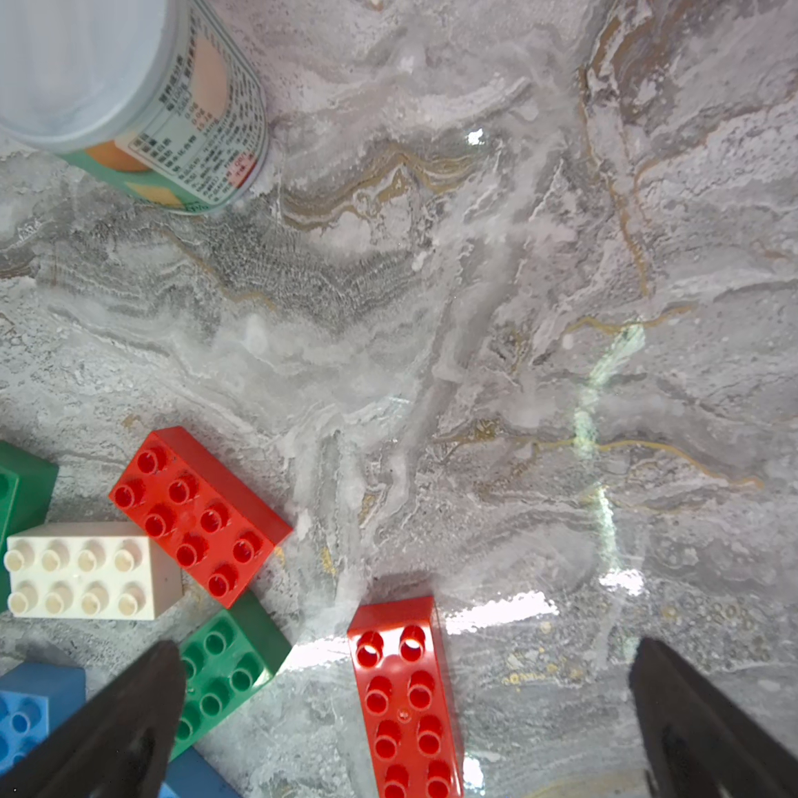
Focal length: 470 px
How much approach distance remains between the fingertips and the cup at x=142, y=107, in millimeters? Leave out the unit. 82
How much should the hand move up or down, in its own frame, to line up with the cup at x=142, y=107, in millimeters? up 99
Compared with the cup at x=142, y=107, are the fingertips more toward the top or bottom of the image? Bottom.
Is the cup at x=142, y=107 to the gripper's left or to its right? left
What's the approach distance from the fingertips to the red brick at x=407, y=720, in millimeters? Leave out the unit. 41
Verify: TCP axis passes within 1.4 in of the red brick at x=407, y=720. No.
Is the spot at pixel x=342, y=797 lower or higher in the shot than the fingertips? Lower.
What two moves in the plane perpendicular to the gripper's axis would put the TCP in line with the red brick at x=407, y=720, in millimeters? right 1; down 84
